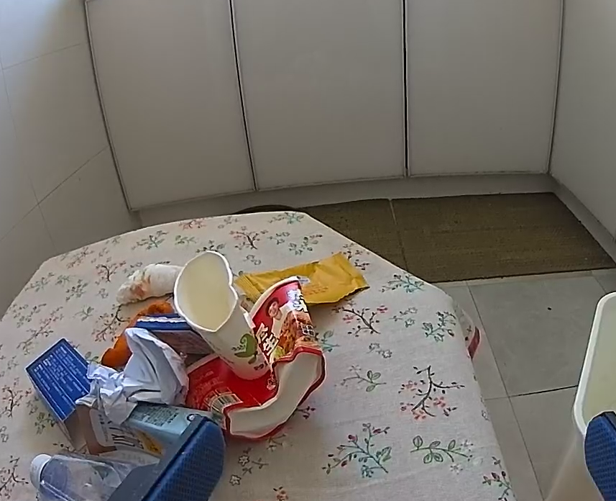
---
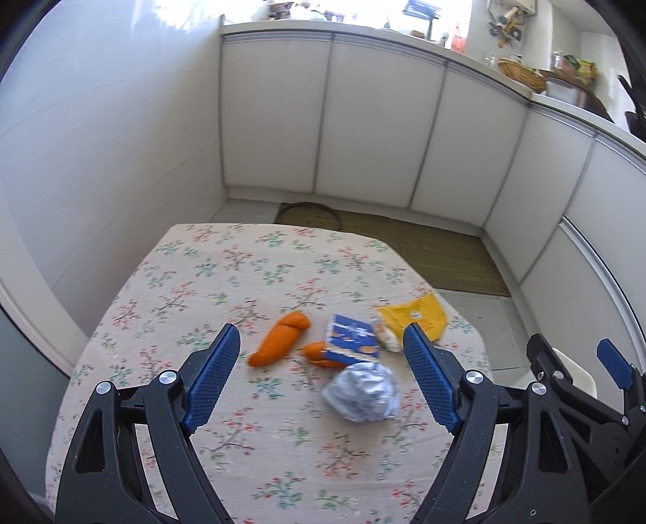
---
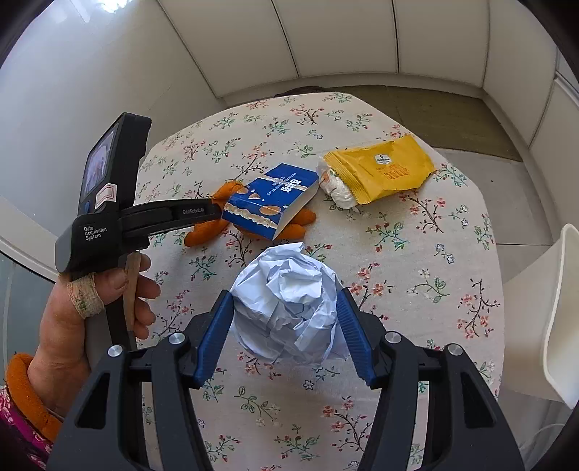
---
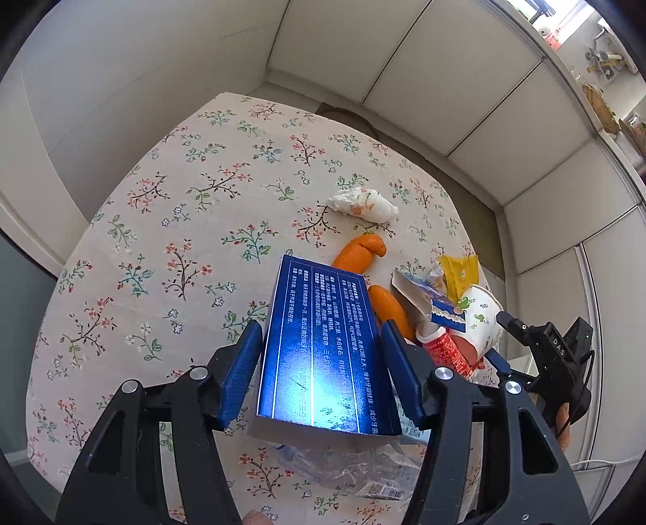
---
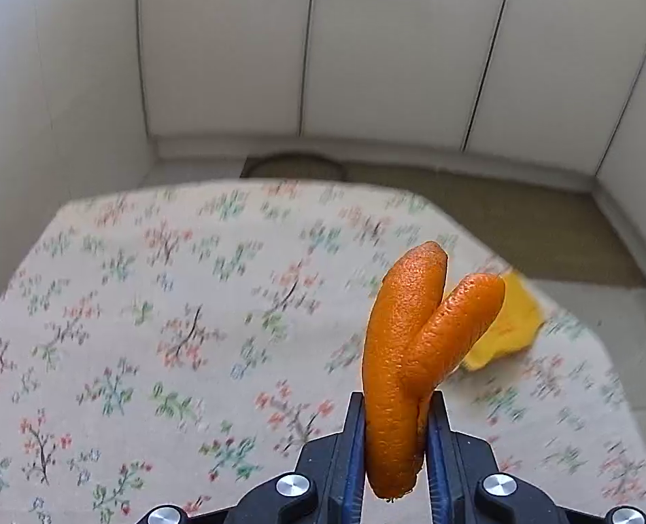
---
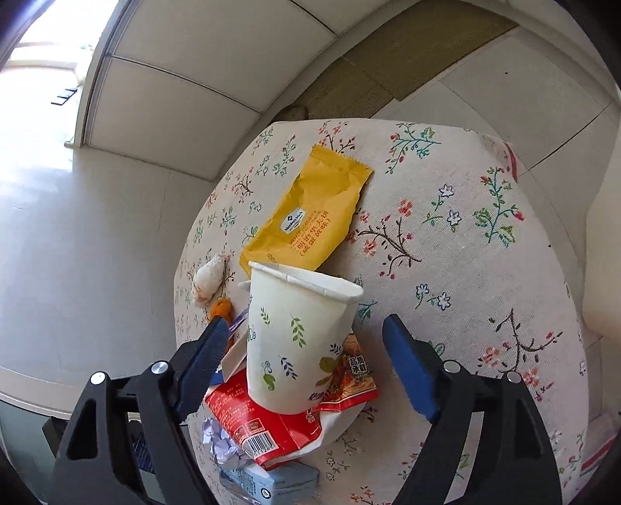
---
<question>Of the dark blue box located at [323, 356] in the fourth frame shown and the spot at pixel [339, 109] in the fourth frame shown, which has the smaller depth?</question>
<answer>dark blue box located at [323, 356] in the fourth frame shown</answer>
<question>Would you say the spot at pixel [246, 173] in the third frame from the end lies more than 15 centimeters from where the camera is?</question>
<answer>yes</answer>
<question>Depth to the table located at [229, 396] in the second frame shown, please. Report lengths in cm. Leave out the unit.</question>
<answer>24.3</answer>
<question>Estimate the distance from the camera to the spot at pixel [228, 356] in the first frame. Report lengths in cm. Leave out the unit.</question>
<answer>30.1</answer>
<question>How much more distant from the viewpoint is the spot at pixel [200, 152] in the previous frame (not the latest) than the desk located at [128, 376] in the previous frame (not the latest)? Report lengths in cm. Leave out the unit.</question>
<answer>76.2</answer>
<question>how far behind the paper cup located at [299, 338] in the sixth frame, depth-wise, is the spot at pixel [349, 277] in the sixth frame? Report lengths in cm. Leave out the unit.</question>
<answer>7.3</answer>
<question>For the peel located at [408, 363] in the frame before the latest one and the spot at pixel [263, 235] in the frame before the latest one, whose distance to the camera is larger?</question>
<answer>spot at pixel [263, 235] in the frame before the latest one</answer>
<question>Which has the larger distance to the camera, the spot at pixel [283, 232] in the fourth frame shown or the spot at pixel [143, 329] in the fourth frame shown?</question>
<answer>spot at pixel [283, 232] in the fourth frame shown</answer>
